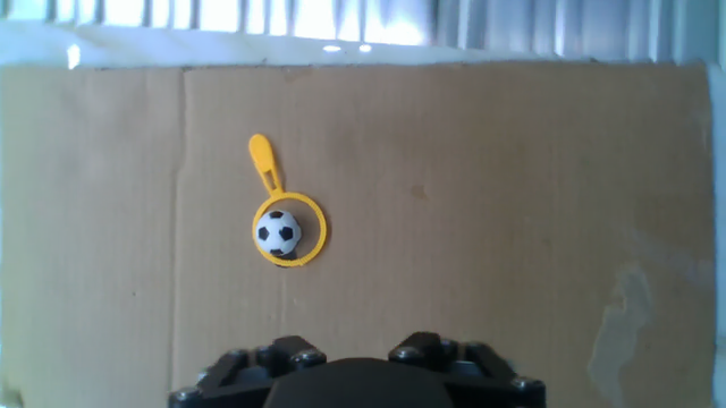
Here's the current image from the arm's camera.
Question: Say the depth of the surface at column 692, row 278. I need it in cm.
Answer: roughly 41.9cm

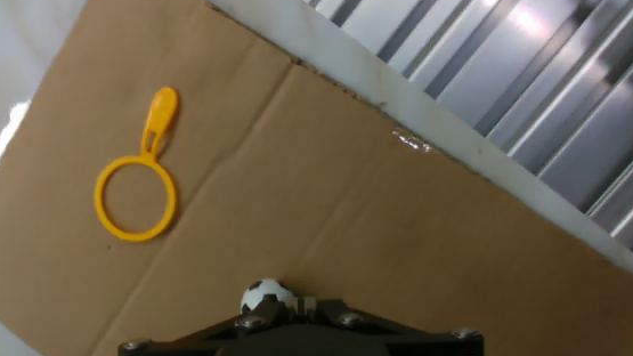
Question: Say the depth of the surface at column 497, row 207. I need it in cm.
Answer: roughly 32.6cm

